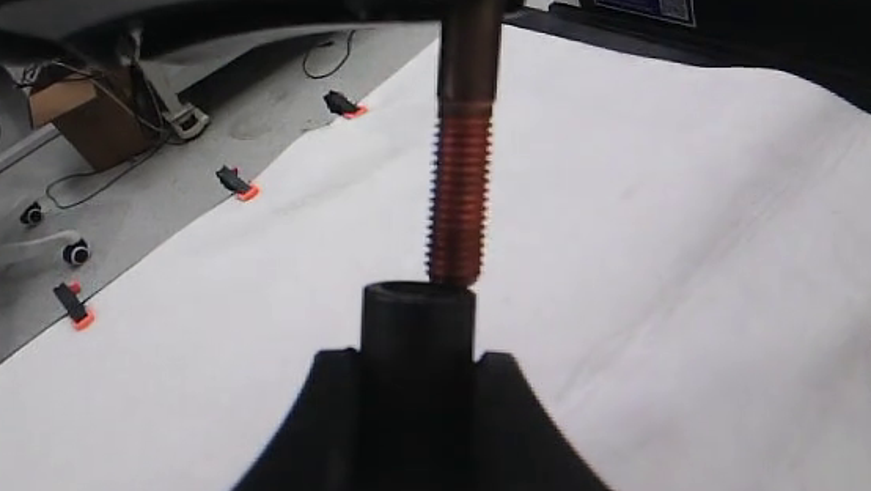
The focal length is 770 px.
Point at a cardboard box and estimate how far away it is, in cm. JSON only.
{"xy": [101, 128], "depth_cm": 242.8}
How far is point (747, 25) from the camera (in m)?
0.653
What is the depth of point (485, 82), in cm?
11.4
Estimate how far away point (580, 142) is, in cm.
59.2
